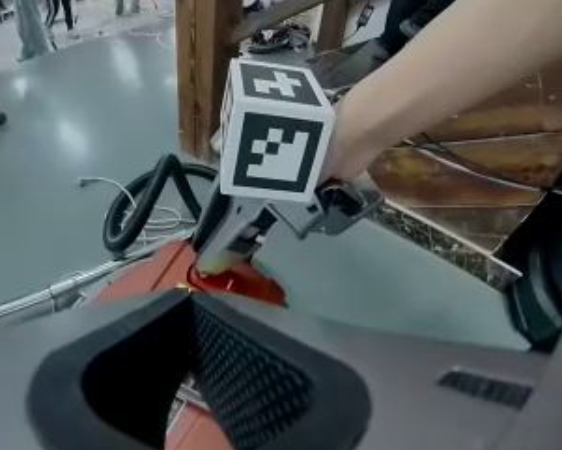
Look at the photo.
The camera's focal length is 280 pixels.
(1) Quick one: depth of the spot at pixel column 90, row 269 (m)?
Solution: Estimated at 0.616 meters.
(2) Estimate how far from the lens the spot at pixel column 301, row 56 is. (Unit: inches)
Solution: 79.0 inches.
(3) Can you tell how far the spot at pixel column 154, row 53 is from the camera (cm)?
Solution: 174.6 centimeters.
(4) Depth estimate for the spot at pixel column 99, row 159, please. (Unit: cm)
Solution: Estimated at 92.0 centimeters.
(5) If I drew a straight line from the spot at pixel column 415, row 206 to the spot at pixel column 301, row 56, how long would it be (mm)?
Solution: The distance is about 1669 millimeters.
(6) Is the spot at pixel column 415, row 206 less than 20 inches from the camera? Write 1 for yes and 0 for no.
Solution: 0
